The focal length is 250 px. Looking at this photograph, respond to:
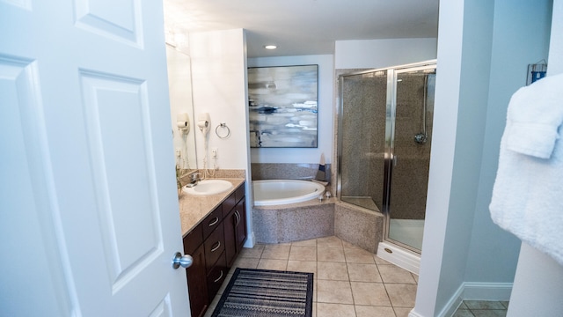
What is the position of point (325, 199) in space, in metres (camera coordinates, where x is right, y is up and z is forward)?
(0.54, -0.51, 3.07)

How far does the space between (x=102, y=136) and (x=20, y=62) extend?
21cm

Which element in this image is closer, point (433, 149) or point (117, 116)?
point (117, 116)

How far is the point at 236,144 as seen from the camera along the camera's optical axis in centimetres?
264

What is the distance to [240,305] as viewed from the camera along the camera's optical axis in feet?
6.33

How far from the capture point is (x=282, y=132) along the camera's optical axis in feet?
11.7

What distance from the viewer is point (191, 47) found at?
2549 mm

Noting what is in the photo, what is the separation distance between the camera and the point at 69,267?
1.71 ft

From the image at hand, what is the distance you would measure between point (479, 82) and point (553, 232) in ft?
4.20

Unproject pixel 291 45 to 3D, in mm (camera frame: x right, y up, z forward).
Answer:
(121, 1351, 2939)

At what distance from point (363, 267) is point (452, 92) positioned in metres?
1.78

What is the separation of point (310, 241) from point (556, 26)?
260 cm

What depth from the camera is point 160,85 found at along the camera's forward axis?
826 mm

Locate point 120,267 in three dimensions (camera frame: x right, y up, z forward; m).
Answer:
(-0.43, -0.29, 0.66)

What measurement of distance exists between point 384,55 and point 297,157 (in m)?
1.73

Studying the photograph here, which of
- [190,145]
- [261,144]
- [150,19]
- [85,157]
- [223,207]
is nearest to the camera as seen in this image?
[85,157]

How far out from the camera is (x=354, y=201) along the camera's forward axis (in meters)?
3.01

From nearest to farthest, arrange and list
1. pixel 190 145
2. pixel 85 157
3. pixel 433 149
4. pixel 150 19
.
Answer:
pixel 85 157 < pixel 150 19 < pixel 433 149 < pixel 190 145

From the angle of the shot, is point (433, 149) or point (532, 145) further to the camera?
point (433, 149)

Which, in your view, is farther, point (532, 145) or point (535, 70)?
point (535, 70)

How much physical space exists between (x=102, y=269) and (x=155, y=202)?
0.78 ft

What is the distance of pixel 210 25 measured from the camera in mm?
2328

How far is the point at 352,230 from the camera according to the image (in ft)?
9.21
